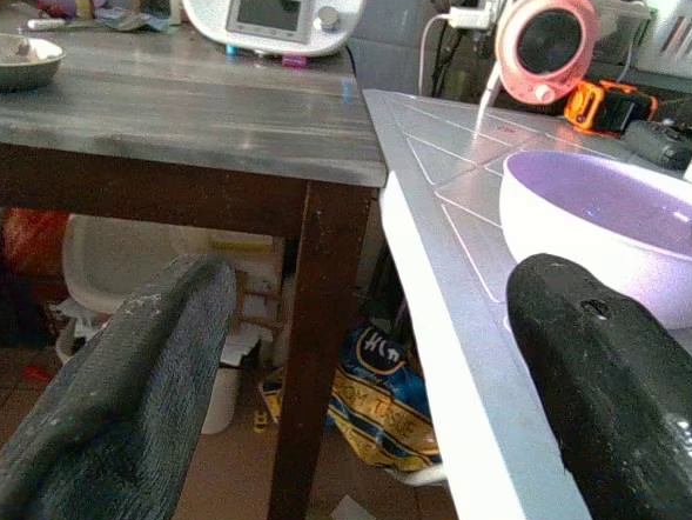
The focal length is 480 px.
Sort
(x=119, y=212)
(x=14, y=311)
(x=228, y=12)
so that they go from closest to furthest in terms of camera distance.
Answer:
(x=119, y=212), (x=228, y=12), (x=14, y=311)

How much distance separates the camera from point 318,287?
18.65 inches

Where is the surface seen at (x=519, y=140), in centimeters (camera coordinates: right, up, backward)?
(20.7, 14.2, -56.5)

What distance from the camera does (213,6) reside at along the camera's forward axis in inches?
26.67

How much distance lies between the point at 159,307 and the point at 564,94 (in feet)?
2.411

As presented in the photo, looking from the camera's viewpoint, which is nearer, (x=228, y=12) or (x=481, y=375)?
(x=481, y=375)

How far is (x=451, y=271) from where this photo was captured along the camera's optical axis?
10.80 inches

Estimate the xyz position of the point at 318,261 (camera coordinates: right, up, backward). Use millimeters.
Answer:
(-26, -2, -458)

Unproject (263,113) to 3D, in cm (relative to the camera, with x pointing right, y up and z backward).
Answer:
(-8.3, 14.7, -47.5)

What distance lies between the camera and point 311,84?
630mm

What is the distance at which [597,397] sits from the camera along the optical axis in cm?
6.8

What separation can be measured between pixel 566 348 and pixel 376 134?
0.441m

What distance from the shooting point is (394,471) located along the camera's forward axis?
2.806 feet

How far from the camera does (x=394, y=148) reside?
46.0 cm

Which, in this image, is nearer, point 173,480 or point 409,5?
point 173,480

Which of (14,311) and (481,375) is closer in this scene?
(481,375)

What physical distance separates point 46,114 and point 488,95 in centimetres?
56.7

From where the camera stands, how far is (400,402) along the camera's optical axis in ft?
2.776

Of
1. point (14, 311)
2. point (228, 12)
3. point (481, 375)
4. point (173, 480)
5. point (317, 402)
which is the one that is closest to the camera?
point (173, 480)

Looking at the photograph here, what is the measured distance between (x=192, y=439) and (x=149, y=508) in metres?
0.014

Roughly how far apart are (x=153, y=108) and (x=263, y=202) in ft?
0.444

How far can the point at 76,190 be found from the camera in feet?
1.360

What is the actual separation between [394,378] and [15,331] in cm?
73.1
